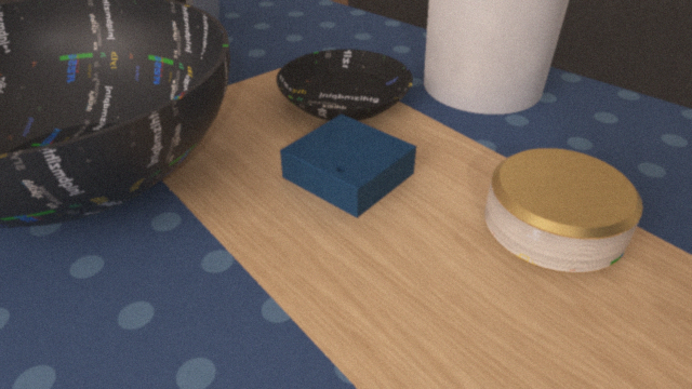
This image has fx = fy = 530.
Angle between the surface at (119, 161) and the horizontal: 76 degrees
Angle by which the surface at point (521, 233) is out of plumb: 0 degrees
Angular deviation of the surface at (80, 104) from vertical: 53 degrees
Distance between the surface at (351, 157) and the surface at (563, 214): 13.7 centimetres
